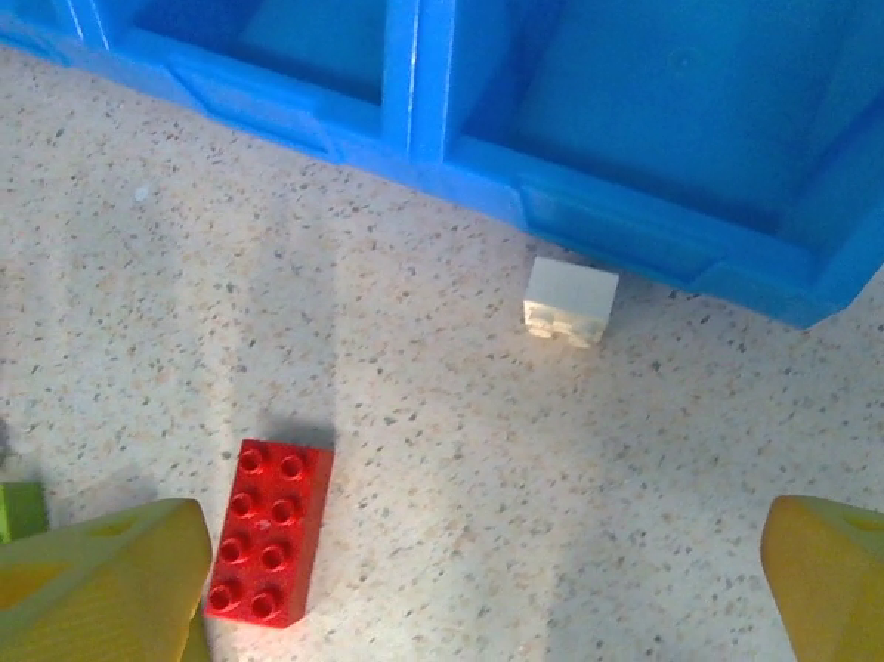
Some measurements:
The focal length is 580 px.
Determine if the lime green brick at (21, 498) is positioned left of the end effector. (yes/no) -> yes
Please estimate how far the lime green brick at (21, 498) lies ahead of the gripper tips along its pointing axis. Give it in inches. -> The lime green brick at (21, 498) is 4.2 inches ahead.
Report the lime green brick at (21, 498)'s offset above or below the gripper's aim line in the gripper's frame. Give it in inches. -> For the arm to point straight at the lime green brick at (21, 498), its up/down shift in the gripper's frame is 3.9 inches down.
